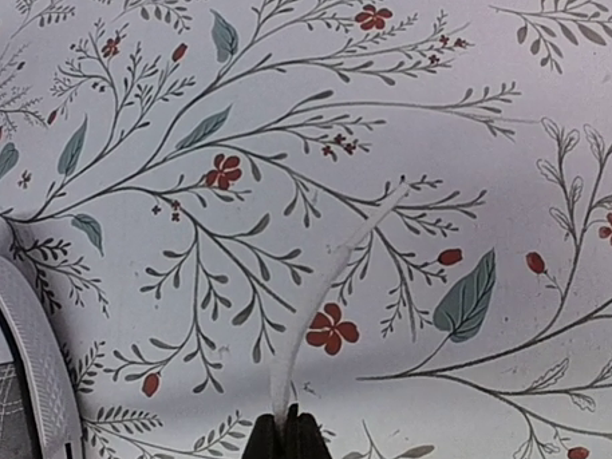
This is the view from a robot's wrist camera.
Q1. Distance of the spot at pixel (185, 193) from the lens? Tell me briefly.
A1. About 0.186 meters.

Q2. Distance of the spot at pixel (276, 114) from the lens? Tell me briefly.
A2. About 0.180 meters.

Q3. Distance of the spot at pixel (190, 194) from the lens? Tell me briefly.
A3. About 0.185 meters.

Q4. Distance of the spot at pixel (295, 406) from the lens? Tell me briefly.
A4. About 0.158 meters.

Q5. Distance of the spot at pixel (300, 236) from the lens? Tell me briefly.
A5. About 0.170 meters.

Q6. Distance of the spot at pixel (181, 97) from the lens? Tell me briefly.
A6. About 0.195 meters.

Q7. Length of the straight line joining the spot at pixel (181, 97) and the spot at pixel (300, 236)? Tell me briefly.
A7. Estimated: 0.086 meters.

